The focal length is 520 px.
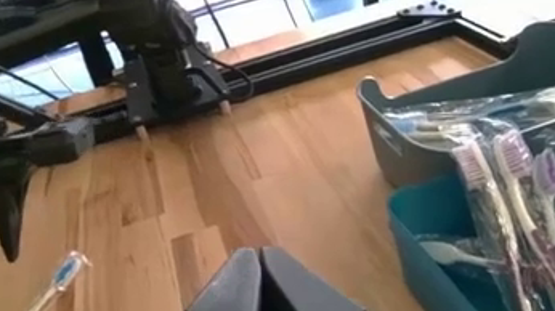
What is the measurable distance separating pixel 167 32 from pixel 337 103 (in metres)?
0.209

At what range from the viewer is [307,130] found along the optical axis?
56.9 centimetres

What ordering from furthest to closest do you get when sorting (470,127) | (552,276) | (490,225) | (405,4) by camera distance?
(405,4) > (470,127) > (490,225) > (552,276)

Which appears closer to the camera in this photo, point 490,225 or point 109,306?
point 490,225

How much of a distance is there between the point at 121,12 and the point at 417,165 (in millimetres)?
360

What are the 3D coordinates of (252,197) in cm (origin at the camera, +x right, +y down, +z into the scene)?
(-2.4, 4.0, 48.6)

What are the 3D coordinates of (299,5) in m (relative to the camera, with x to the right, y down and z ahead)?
(0.130, -0.972, 3.451)

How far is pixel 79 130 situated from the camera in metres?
0.345

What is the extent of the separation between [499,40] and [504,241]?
37.5 cm

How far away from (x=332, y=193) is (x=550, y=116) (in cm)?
18.0

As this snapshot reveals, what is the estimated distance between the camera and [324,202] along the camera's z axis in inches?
18.23

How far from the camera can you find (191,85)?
2.078ft

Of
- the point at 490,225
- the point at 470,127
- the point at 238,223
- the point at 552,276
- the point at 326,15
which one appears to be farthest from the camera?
the point at 326,15

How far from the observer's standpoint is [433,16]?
71.4 cm

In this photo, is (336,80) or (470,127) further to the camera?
(336,80)

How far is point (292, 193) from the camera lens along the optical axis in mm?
482

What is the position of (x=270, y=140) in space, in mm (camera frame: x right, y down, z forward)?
(-9, -16, 566)

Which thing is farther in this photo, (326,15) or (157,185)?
(326,15)

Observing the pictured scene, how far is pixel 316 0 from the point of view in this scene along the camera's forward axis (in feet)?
11.382

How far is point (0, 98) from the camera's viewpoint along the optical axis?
57.7 cm

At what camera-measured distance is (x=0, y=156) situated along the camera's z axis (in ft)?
1.123

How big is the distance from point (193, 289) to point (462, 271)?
19.4cm
